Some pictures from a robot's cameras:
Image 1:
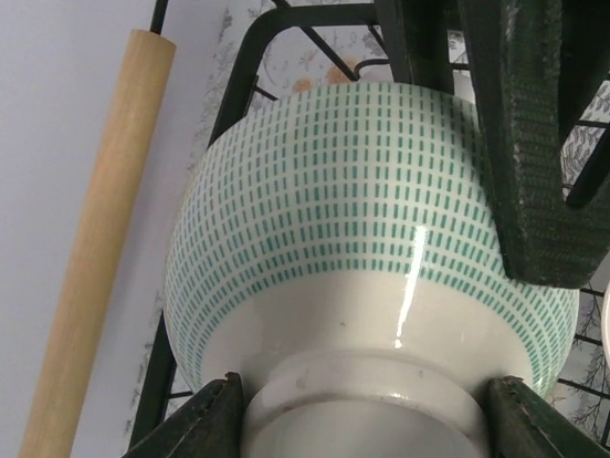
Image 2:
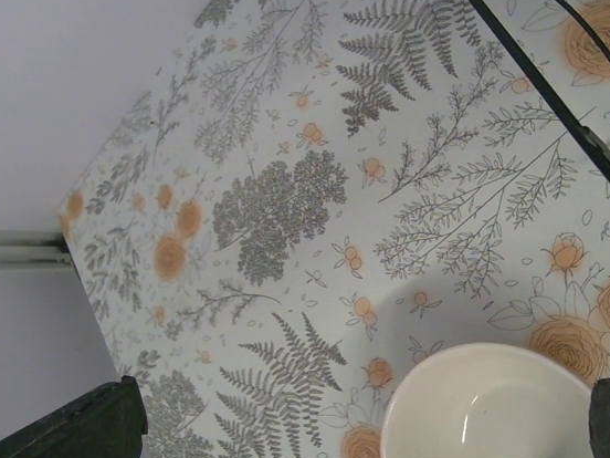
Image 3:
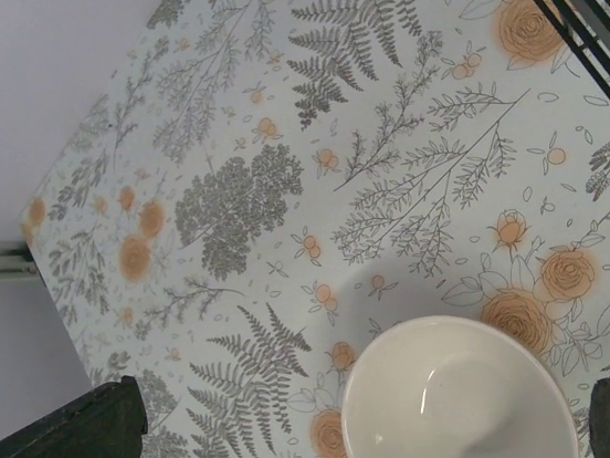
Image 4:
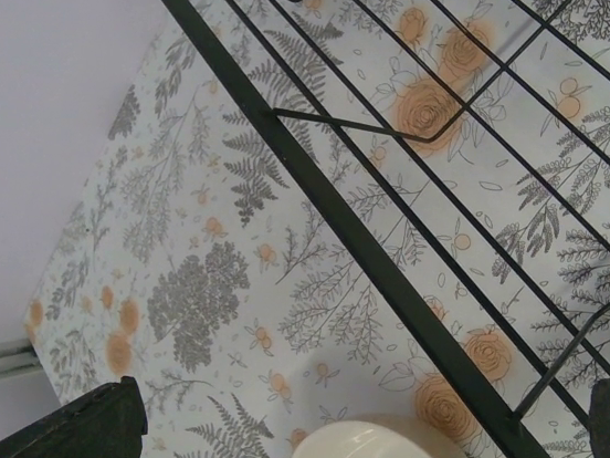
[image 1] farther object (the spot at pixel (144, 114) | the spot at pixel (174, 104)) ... The spot at pixel (174, 104)
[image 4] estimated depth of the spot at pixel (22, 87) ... 15.8 inches
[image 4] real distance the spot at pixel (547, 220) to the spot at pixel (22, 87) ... 15.8 inches
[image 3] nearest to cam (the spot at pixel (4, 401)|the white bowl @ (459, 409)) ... The white bowl @ (459, 409)
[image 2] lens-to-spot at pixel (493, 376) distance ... 9.8 inches
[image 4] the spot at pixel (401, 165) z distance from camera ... 11.4 inches
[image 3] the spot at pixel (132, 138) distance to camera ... 17.6 inches
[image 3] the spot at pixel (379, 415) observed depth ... 10.2 inches
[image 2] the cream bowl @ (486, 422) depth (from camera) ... 10.1 inches
